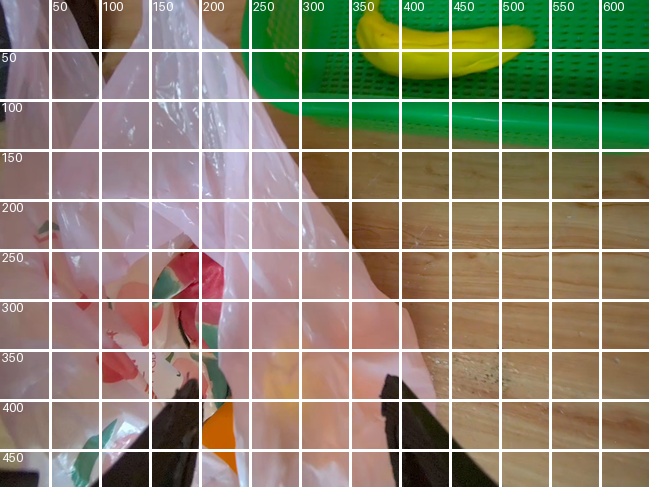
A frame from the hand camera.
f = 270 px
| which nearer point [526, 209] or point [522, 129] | Point [522, 129] |
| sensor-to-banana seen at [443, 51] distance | 25 cm |
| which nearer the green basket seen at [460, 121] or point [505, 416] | The green basket seen at [460, 121] |
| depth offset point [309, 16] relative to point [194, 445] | 21 cm |
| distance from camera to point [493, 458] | 25 cm |
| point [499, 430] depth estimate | 25 cm |
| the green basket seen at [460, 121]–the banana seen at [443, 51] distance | 11 cm |
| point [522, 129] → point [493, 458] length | 25 cm |
